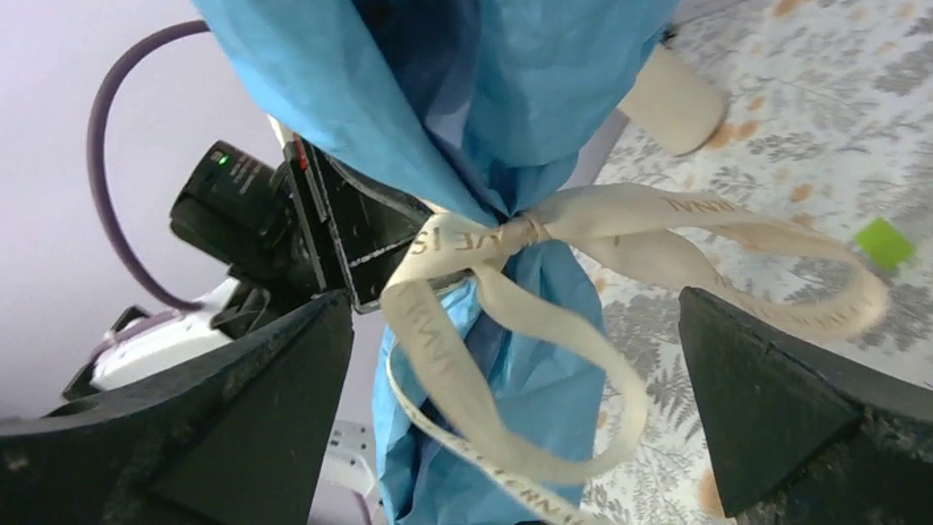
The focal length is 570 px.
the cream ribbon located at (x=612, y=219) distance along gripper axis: 51 mm
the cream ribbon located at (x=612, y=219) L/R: Right
